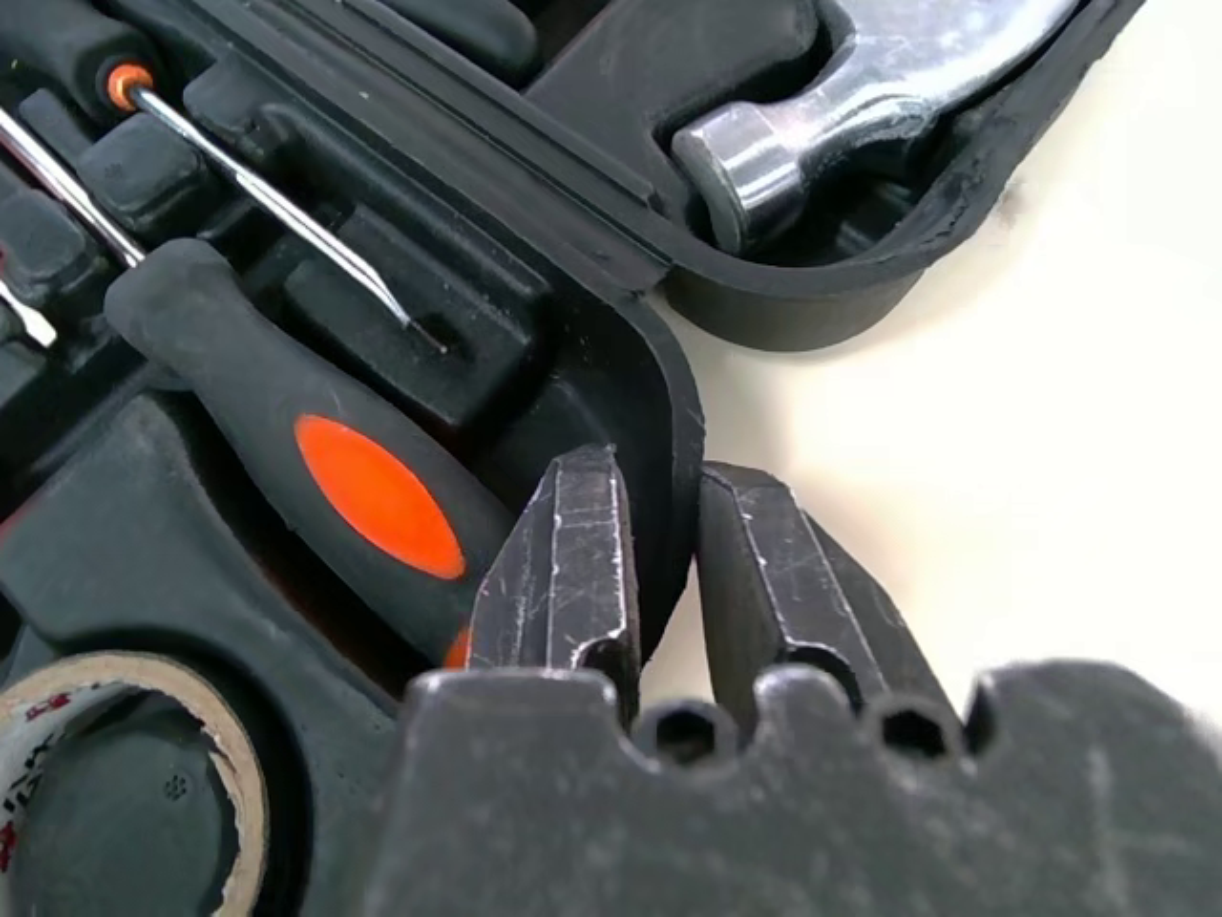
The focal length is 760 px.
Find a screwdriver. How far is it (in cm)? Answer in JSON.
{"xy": [379, 501], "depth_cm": 10.6}
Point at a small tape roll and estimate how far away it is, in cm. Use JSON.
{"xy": [65, 696], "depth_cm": 10.1}
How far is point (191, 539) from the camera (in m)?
0.105
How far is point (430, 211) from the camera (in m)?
0.133
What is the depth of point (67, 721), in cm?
10.4
